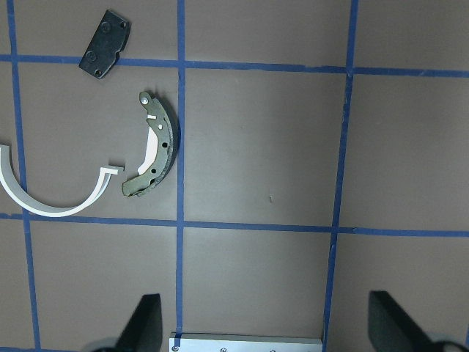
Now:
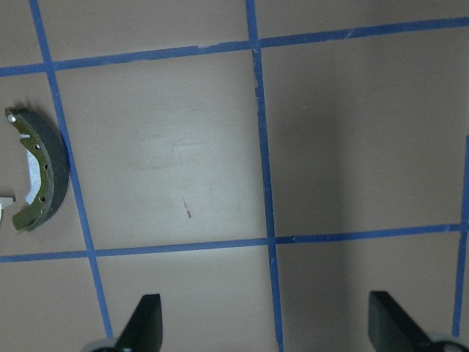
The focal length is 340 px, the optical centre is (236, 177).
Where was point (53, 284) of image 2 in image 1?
[140, 247]
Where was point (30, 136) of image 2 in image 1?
[156, 118]
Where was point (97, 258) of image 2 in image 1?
[184, 228]
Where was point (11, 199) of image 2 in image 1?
[122, 168]
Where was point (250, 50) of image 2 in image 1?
[345, 74]
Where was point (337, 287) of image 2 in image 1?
[381, 276]
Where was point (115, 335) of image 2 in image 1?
[184, 299]
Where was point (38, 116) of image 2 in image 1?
[163, 102]
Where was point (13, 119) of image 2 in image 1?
[145, 102]
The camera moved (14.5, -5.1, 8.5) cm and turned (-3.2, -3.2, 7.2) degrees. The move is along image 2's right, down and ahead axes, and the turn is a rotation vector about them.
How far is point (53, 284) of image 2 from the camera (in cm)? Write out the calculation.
Same point in image 1: (140, 247)
Lens distortion: small
With the camera's turn undone = (140, 247) rotated by (3.2, 3.2, -7.2) degrees = (169, 237)
Shift in x = 169 - 53 = 116 px
Pixels from centre = 169 - 236 = -67 px
Depth = (focal length * move right - pixels from centre * move ahead) / shift = (340 * 14.5 - (-67) * 8.5) / 116 = (4930 - (-569.5)) / 116 = 5499.5 / 116 = 47.4 cm
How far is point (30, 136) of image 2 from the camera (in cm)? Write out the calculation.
Same point in image 1: (156, 118)
Lens distortion: small
With the camera's turn undone = (156, 118) rotated by (3.2, 3.2, -7.2) degrees = (167, 108)
Shift in x = 167 - 30 = 137 px
Pixels from centre = 167 - 236 = -69 px
Depth = (focal length * move right - pixels from centre * move ahead) / shift = (340 * 14.5 - (-69) * 8.5) / 137 = (4930 - (-586.5)) / 137 = 5516.5 / 137 = 40.3 cm
